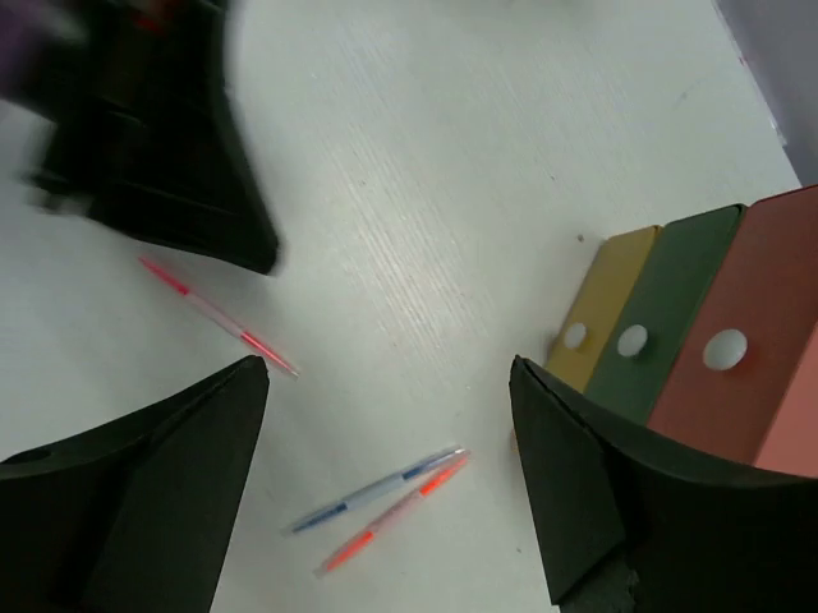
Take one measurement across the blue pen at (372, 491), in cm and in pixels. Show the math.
Real size ≈ 14.8 cm
Edges: (292, 532), (461, 447)
Size in the image = √((461 − 292)² + (532 − 447)²) = 189 px
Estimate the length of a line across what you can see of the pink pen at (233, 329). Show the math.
Real size ≈ 14.5 cm
Edges: (139, 258), (296, 376)
Size in the image = √((296 − 139)² + (376 − 258)²) = 196 px
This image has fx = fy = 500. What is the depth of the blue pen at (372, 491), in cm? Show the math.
Distance = focal length × real size ÷ size in the image = 500 × 14.8 ÷ 189 = 39.2 cm
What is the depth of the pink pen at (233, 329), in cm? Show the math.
Distance = focal length × real size ÷ size in the image = 500 × 14.5 ÷ 196 = 37.0 cm
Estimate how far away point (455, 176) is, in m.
0.406
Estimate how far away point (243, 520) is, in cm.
38.0
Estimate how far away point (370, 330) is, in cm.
39.5
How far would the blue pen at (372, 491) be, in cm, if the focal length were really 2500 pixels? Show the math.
Distance = focal length × real size ÷ size in the image = 2500 × 14.8 ÷ 189 = 195.8 cm
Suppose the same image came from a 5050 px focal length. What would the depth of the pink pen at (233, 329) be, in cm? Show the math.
Distance = focal length × real size ÷ size in the image = 5050 × 14.5 ÷ 196 = 373.6 cm
